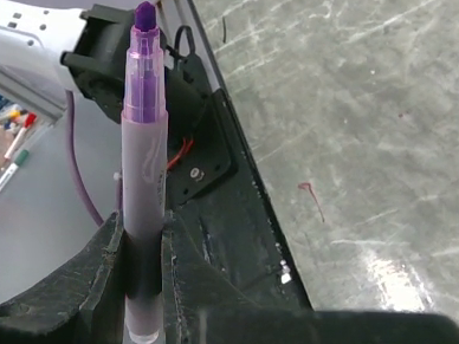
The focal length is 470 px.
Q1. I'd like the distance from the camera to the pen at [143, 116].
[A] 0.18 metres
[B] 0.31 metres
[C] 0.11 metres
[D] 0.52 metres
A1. [C]

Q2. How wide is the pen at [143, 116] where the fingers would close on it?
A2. 0.01 metres.

